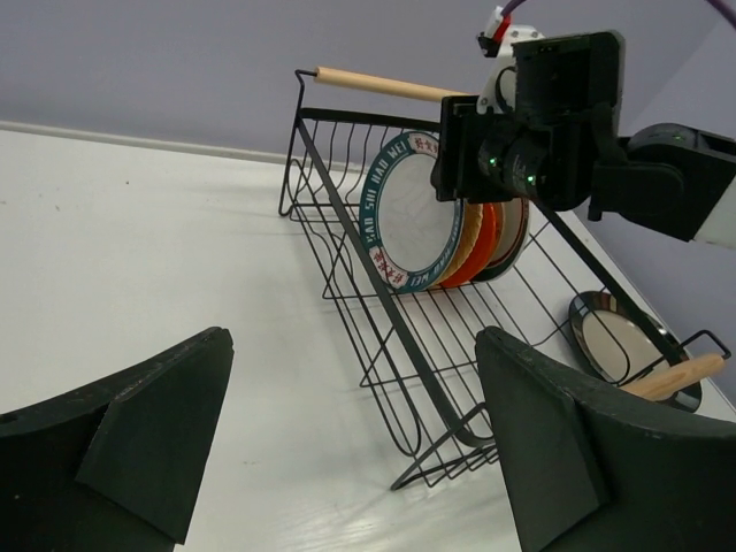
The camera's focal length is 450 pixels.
camera-to-spot at (607, 246) distance (cm) = 96
the spot at (691, 169) depth (cm) = 28
the spot at (44, 220)/the spot at (476, 159) farther from lens = spot at (44, 220)
range to the spot at (631, 363) (cm) = 67
depth reading for the spot at (496, 37) (cm) = 38
range the spot at (607, 246) to the spot at (452, 521) (cm) = 75
distance from camera to the spot at (452, 521) (cm) = 43
